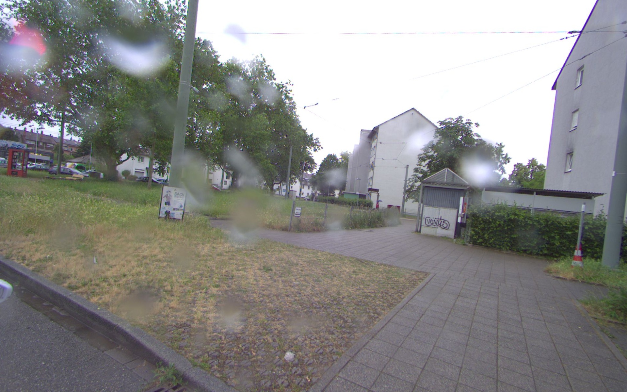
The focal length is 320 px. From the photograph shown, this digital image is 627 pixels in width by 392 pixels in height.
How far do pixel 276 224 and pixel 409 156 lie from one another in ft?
153

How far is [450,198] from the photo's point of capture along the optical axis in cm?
1568

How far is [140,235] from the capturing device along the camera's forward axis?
7387 mm

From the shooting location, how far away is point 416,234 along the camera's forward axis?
1541 centimetres

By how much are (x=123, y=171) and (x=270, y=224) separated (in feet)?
240

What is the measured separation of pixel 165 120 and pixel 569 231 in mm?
23624

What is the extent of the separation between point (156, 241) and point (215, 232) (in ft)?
7.92

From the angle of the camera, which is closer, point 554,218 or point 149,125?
point 554,218

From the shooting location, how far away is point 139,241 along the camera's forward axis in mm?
6954

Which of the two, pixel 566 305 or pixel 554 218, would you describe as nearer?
pixel 566 305

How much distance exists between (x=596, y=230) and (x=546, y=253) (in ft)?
5.10

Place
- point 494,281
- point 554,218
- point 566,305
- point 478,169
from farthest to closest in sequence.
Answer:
point 478,169
point 554,218
point 494,281
point 566,305

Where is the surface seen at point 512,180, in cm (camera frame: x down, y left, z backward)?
(-512, -4378, -7145)

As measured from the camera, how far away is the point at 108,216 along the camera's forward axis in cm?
773

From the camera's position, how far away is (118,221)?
794 centimetres

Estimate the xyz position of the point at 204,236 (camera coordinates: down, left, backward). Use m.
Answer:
(0.79, 2.92, -8.51)

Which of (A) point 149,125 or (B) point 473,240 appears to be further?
(A) point 149,125

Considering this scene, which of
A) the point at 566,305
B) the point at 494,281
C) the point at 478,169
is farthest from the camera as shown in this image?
the point at 478,169

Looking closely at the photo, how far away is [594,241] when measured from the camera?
10.7 m

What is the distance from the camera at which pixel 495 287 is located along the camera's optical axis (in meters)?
6.37

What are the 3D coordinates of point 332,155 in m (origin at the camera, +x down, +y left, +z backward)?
(-11.61, -4.28, -78.22)

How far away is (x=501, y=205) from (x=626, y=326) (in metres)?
8.45

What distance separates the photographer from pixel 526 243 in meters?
11.6
